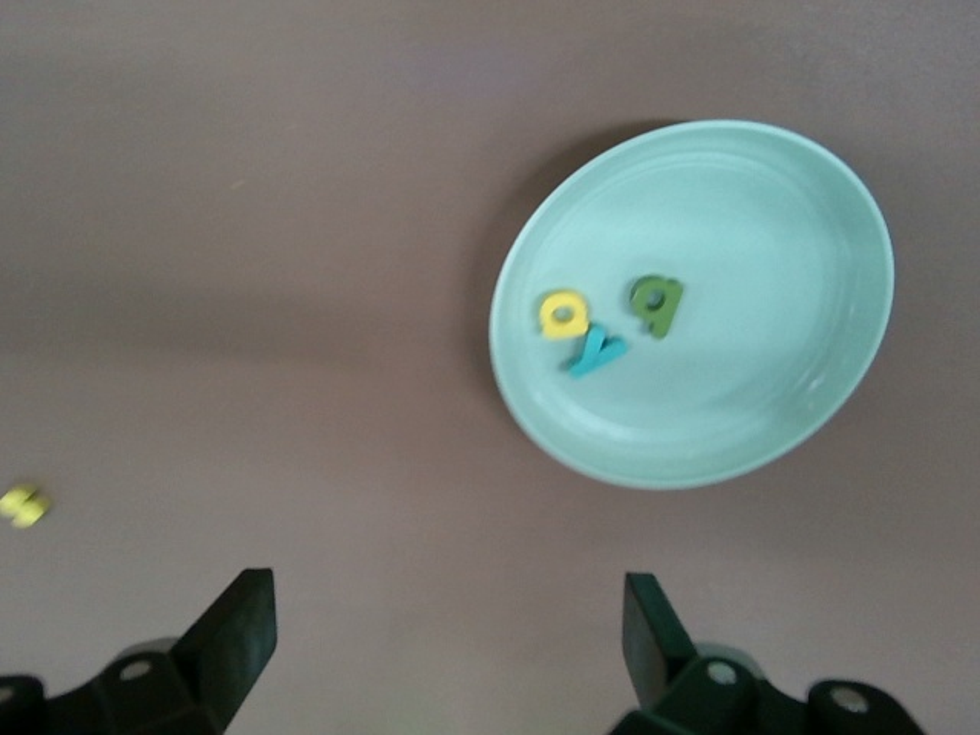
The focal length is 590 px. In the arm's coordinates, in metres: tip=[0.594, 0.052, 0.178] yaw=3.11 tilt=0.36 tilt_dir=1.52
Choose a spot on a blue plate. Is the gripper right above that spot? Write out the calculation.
Blue plate: at (746, 213)
Spot straight below the gripper: (471, 328)
Gap right in the image: about 0.136 m
Gap up in the image: about 0.063 m
Image right, in the arm's axes = (cos(yaw), sin(yaw)) = (cos(3.11), sin(3.11)) = (-1.000, 0.032)
Image up, in the arm's axes = (-sin(yaw), cos(yaw)) = (-0.032, -1.000)
Move = gap right * image right + gap up * image up = 0.136 * (-1.000, 0.032) + 0.063 * (-0.032, -1.000) = (-0.138, -0.059) m
Goal = tip + move = (0.594, 0.052) + (-0.138, -0.059) = (0.456, -0.007) m
Length of the move = sqrt((-0.138)^2 + (-0.059)^2) = 0.150 m
Lined up (within 0.02 m)? 0.150 >= 0.02, so no
